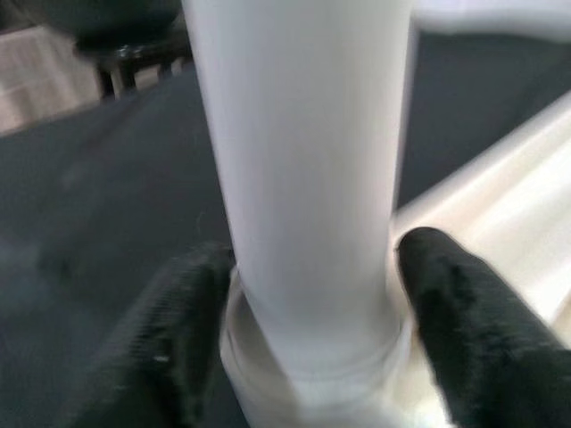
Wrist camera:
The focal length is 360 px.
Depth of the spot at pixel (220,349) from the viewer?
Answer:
It's 0.088 m away.
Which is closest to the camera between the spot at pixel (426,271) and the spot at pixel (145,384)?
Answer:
The spot at pixel (145,384), by the look of it.
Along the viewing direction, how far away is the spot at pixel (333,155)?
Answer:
The depth is 0.064 m.
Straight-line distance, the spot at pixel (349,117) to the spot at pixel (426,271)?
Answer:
~0.041 m
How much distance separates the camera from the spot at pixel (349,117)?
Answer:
Somewhere near 0.061 m.
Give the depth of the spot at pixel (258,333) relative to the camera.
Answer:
The camera is 0.090 m from the spot at pixel (258,333).
